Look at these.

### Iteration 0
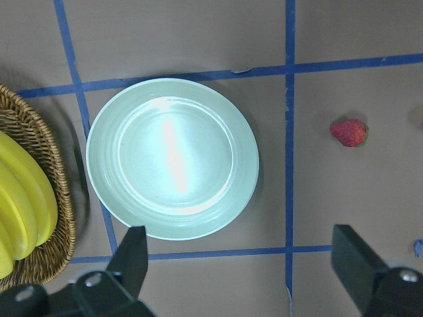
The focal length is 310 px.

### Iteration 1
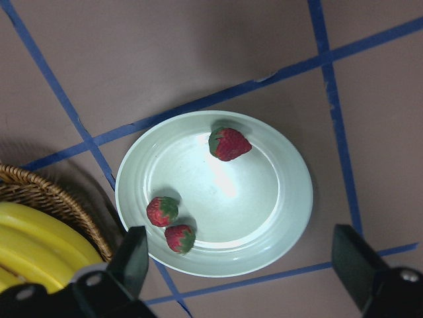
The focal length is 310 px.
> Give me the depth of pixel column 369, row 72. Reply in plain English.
About 10.6 in.
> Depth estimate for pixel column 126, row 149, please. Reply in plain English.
Looks like 12.4 in.
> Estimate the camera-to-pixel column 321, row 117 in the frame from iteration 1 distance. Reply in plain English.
Approximately 11.4 in.
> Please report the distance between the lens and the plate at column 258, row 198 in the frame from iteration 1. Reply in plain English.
I'd say 12.8 in.
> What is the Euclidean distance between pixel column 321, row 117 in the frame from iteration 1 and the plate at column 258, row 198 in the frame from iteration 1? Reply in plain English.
They're about 4.1 in apart.
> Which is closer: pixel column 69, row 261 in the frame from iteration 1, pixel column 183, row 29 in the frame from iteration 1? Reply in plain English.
Pixel column 183, row 29 in the frame from iteration 1, I think.
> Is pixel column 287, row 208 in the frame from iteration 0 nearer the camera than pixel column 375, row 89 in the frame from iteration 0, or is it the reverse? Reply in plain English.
Pixel column 375, row 89 in the frame from iteration 0 is in front.
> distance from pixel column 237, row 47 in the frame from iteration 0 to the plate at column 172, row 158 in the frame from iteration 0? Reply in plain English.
The distance is about 5.8 in.
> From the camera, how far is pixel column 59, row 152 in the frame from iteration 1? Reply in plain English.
That's 12.6 in.
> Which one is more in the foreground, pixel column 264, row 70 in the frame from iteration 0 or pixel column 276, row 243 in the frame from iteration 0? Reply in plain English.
Looks like pixel column 264, row 70 in the frame from iteration 0.
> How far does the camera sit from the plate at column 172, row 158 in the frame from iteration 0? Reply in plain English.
Its depth is about 14.5 in.
